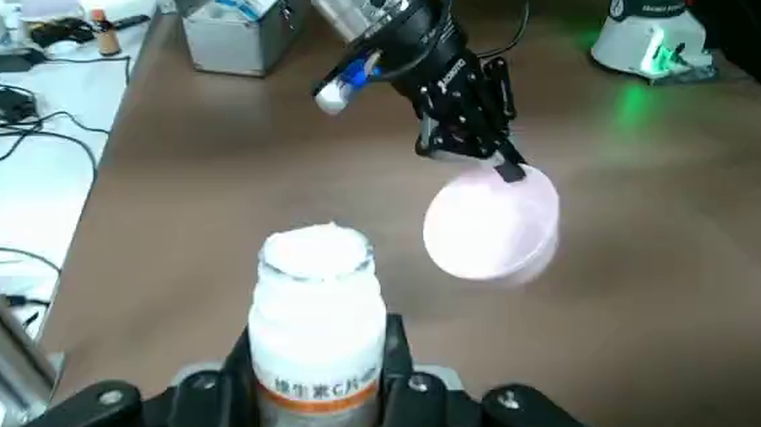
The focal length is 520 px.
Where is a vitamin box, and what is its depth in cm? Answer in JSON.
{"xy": [317, 346], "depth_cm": 11.1}
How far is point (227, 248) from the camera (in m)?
0.683
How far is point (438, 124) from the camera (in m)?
0.446
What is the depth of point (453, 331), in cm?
57.7
